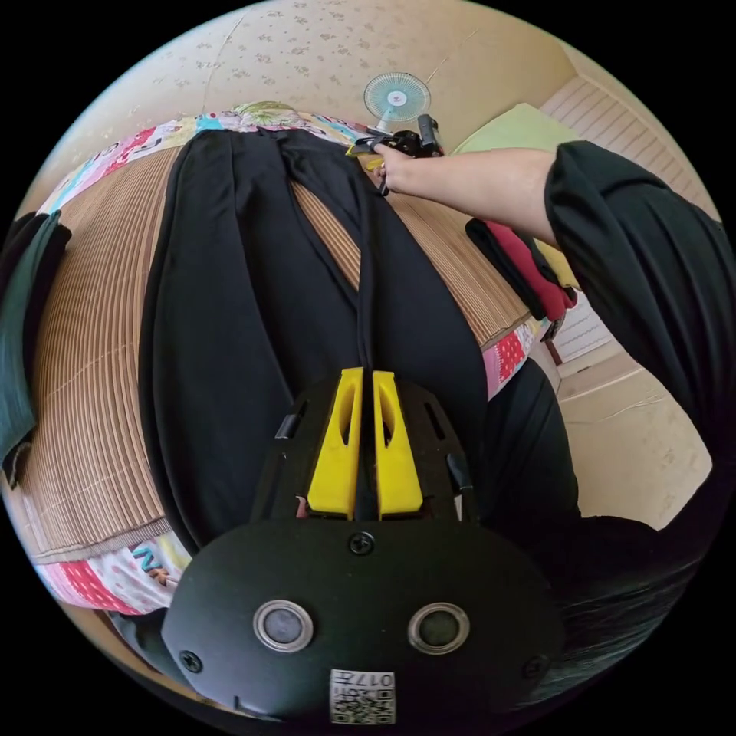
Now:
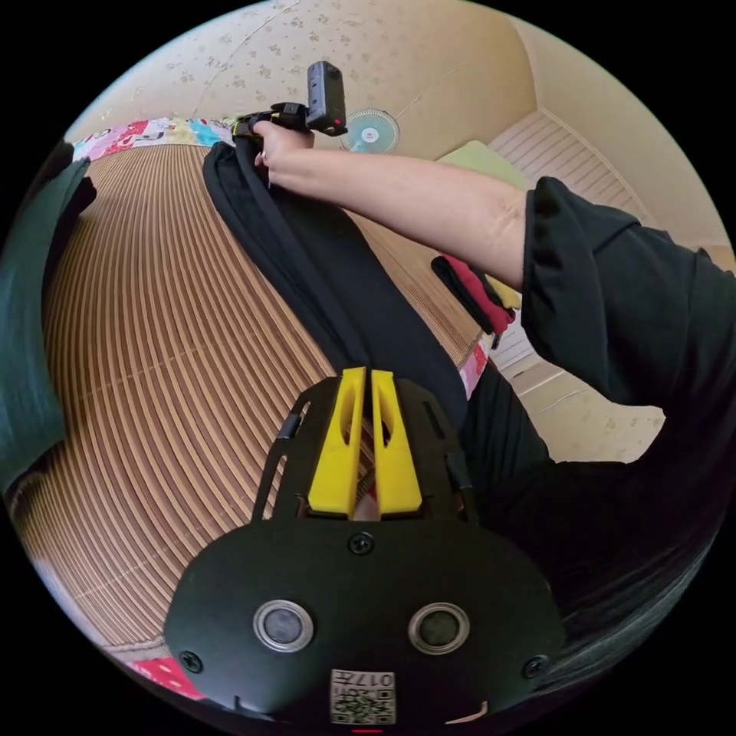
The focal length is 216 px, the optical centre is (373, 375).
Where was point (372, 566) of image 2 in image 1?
on the gripper
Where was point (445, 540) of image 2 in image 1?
on the gripper
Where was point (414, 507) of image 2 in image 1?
on the gripper
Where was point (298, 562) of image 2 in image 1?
on the gripper
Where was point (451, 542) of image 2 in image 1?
on the gripper
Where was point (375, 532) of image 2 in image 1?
on the gripper
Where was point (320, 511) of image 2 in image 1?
on the gripper
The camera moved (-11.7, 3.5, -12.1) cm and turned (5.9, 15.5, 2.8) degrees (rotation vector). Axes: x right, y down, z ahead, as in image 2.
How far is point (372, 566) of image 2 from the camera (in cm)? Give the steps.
Match in image 1: it moves with the camera, so can't triangulate
Estimated depth ≈ 4.1 cm
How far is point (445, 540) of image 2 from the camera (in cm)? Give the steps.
Match in image 1: it moves with the camera, so can't triangulate
Estimated depth ≈ 4.6 cm
